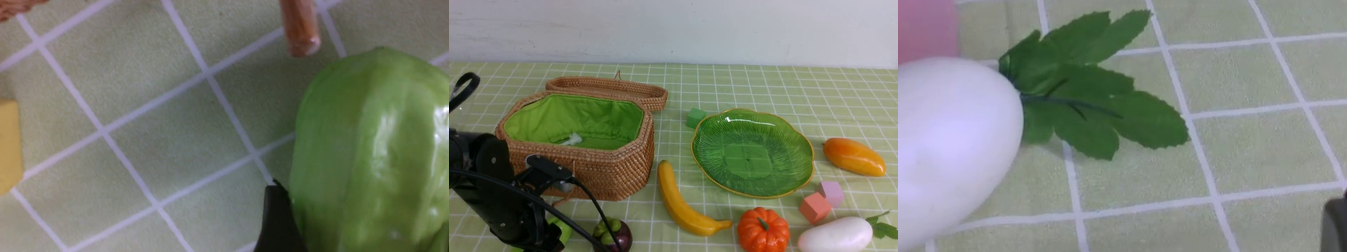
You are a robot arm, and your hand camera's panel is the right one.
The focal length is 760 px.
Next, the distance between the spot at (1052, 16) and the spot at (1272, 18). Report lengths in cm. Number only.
9.7

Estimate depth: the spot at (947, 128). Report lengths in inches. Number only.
8.6

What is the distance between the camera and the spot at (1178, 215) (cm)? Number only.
26.2

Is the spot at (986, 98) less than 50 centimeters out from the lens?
yes

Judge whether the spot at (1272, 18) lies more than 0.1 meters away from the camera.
yes

